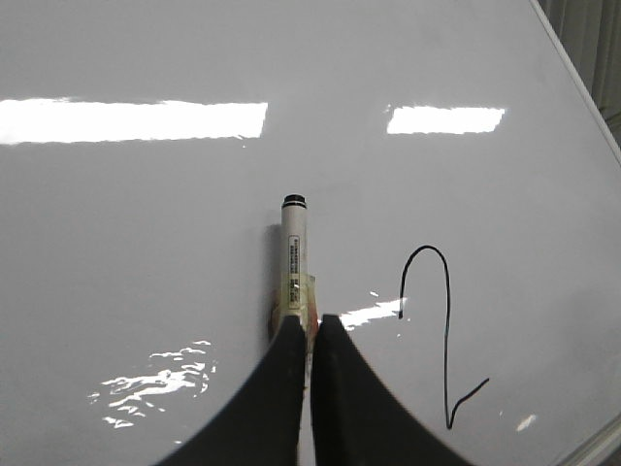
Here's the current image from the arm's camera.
Prompt: What is the Euclidean distance between point [491, 191] and point [285, 291]? (Unit: cm) Digits only.
Response: 25.7

Prompt: Checking: how far is point [491, 191] from my camera right now? (Unit: cm) Digits only.
Response: 43.8

Prompt: Give me the range from the camera to point [260, 391]. (Unit: cm) Digits only.
Response: 7.9

Prompt: Which of point [310, 114] and point [188, 314] is at the front, depth-wise?
Response: point [188, 314]

Prompt: Camera-to-point [56, 219] range? (Unit: cm) Digits only.
Response: 24.0

Prompt: What's the distance to point [191, 308] from the camera position? (Unit: cm) Digits only.
Response: 25.5

Prompt: Quick one: depth of point [285, 291]? (Unit: cm) Digits only.
Response: 26.3

Prompt: How distant is point [191, 308] from point [310, 114]? (Unit: cm) Digits only.
Response: 17.5

